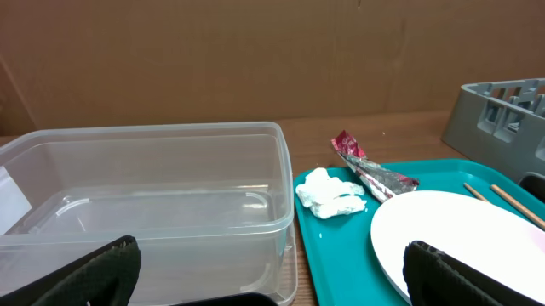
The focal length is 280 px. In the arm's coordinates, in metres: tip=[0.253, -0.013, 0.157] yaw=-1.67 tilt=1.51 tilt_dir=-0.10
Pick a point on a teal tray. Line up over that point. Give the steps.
Teal tray: pixel (351, 281)
Spot straight below the gripper: below the picture
Offset right in the picture ≈ 0.075 m
Offset up in the picture ≈ 0.106 m
Picture right, in the arm's axes = (cos(yaw), sin(yaw)) = (cos(-1.67), sin(-1.67)) = (-0.099, -0.995)
Picture up, in the arm's axes = (-sin(yaw), cos(yaw)) = (0.995, -0.099)
Move = offset right × picture right + offset up × picture up = 0.075 × (-0.099, -0.995) + 0.106 × (0.995, -0.099) = (0.098, -0.085) m
Goal = tip + move = (0.253, -0.013) + (0.098, -0.085) = (0.351, -0.098) m
Length of the move = √(0.098² + (-0.085)²) = 0.130 m
Lined up already (within 0.02 m)? 0.130 ≥ 0.02, so no
